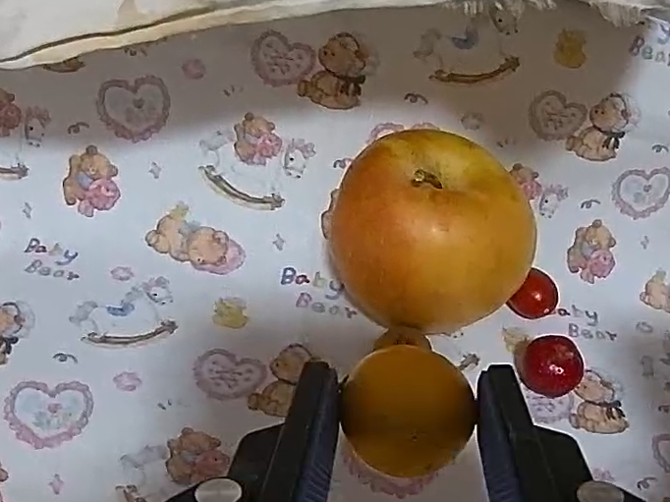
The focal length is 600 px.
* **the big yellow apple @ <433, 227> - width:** 8.4cm.
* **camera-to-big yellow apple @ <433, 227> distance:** 22.0cm.
